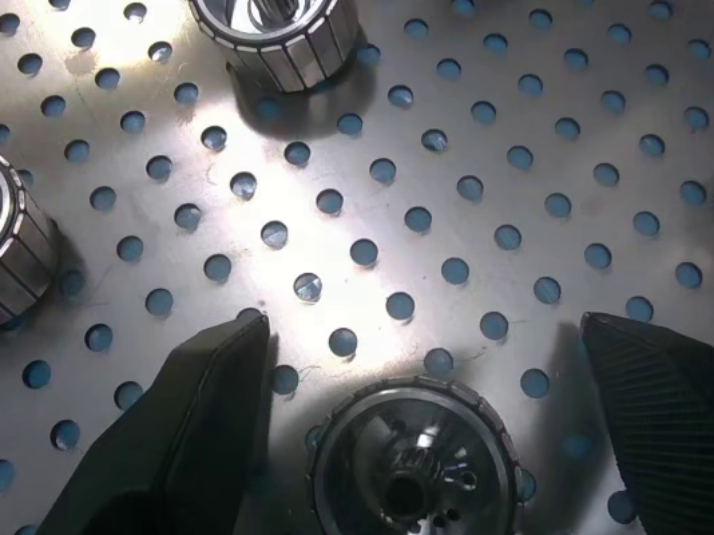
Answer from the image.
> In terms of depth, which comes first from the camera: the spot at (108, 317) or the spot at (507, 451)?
The spot at (507, 451).
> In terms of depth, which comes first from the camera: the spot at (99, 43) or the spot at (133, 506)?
The spot at (133, 506).
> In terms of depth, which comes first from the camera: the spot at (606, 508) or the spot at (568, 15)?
The spot at (606, 508).
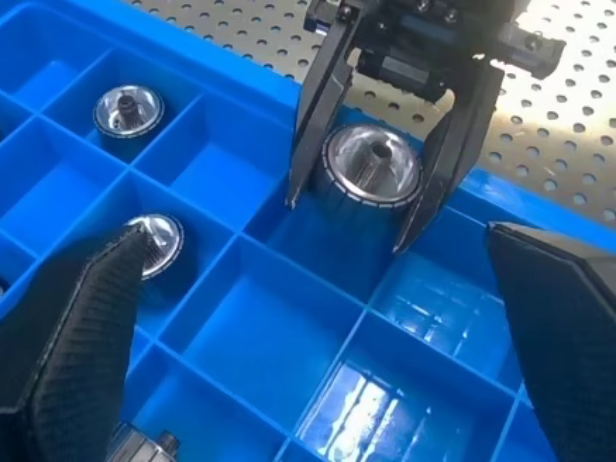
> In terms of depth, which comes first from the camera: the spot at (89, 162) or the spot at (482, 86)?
The spot at (482, 86).
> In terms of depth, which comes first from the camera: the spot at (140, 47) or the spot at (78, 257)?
The spot at (78, 257).
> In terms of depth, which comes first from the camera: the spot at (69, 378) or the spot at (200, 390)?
The spot at (69, 378).
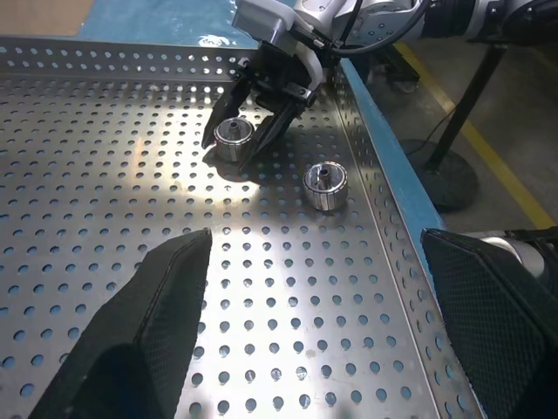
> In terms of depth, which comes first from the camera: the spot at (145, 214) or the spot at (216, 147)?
The spot at (145, 214).
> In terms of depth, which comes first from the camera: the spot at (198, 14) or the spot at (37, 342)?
The spot at (37, 342).
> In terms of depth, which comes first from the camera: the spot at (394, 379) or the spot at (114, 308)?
The spot at (114, 308).
